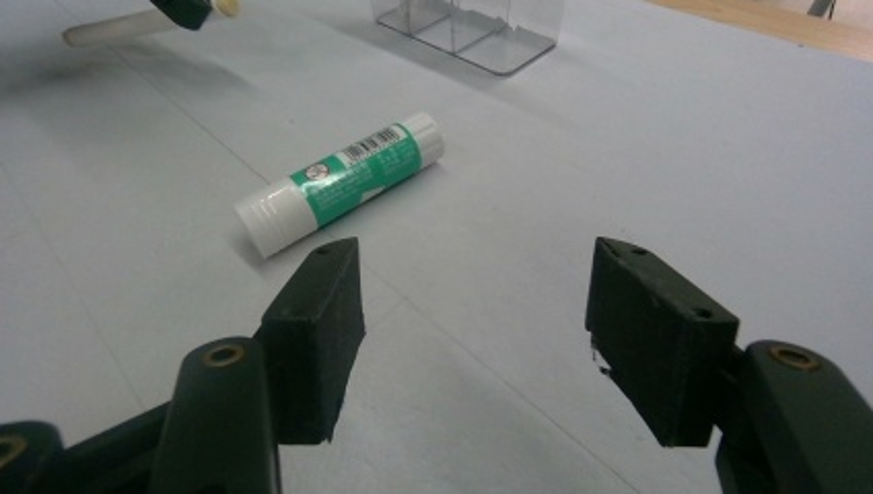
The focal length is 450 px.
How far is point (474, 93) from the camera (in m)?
0.263
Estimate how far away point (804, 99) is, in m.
0.243
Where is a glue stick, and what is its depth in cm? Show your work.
Pixel: (340, 182)
Edges: (250, 231), (440, 129)
Apparent span = sqrt((440 - 250)^2 + (231 - 129)^2) = 216 px
Real span ≈ 9.5 cm
Distance from the camera = focal length * real span / apparent span = 450 * 9.5 / 216 = 19.8 cm
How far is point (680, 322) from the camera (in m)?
0.071
